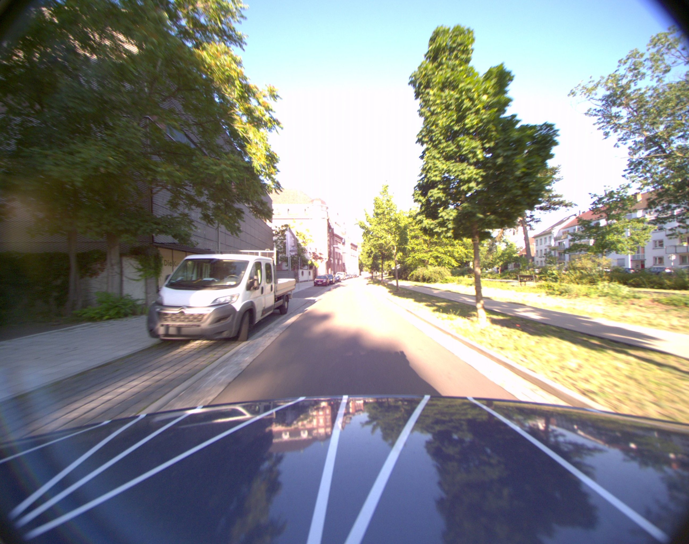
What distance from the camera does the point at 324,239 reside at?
58409 millimetres

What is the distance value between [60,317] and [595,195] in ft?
190

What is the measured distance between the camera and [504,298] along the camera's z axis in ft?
41.7

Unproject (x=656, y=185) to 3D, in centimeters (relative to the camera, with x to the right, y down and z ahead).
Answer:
(2404, -686, 1869)

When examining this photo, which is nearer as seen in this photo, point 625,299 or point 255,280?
point 255,280

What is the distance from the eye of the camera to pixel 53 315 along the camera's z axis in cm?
849

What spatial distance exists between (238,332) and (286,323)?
3165mm

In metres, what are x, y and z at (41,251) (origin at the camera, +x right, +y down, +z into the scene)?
(-15.32, -1.19, 12.16)

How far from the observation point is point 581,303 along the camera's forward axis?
960 centimetres

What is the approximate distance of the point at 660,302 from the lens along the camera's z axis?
356 inches

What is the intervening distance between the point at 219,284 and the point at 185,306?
5.14 ft

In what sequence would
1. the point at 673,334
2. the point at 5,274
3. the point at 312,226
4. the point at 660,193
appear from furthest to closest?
the point at 312,226, the point at 660,193, the point at 5,274, the point at 673,334

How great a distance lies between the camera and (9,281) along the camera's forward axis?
810 cm

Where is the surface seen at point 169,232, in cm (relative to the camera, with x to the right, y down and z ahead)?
(-610, -145, 838)

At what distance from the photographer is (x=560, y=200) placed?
3776 centimetres

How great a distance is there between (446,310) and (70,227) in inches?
518

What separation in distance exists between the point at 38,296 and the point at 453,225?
13714 mm

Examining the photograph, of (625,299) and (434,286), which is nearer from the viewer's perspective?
(625,299)

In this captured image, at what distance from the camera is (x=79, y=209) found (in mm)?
7976

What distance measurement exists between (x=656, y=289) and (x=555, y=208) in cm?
3355

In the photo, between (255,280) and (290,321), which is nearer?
(255,280)

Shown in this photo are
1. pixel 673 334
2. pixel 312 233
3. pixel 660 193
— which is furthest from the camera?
pixel 312 233

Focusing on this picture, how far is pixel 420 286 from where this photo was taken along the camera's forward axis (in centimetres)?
2534
